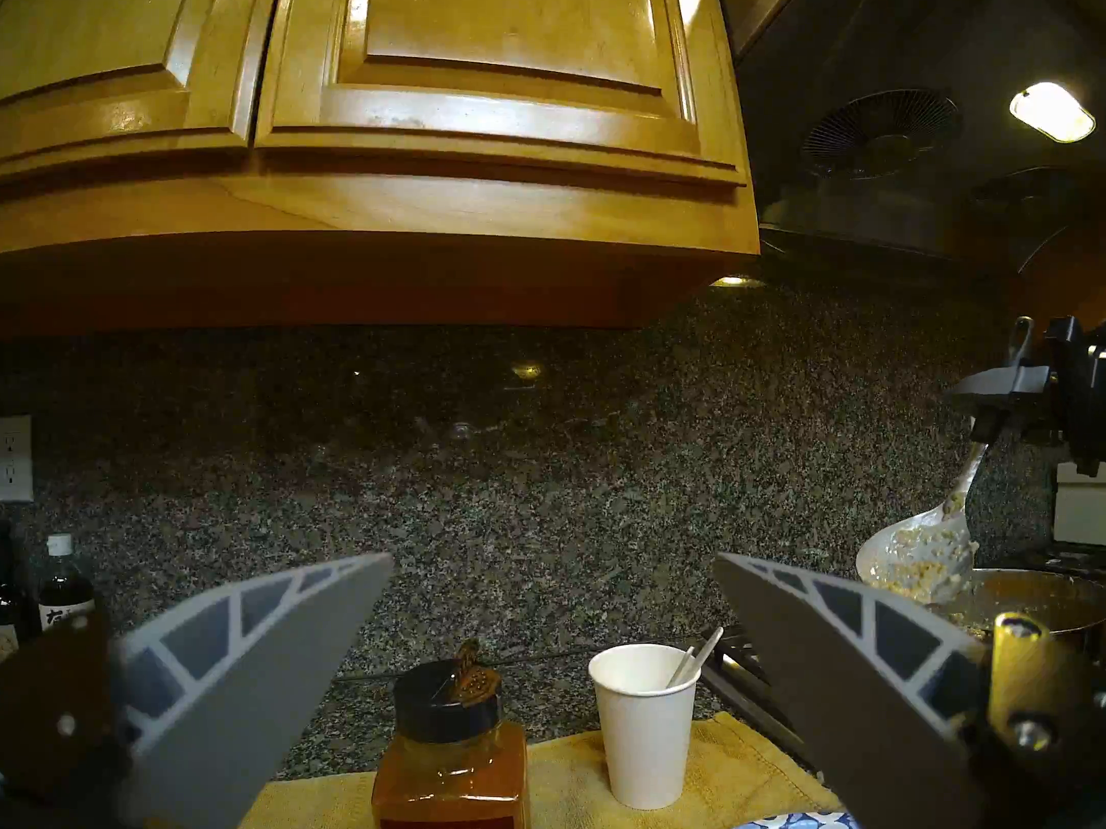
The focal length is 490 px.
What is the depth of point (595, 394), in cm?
69.7
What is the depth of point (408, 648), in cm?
61.9
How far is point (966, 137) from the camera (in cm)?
53.1
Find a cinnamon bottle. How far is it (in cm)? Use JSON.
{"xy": [449, 799], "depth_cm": 21.2}
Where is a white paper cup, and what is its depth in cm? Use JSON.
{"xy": [644, 715], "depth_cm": 34.2}
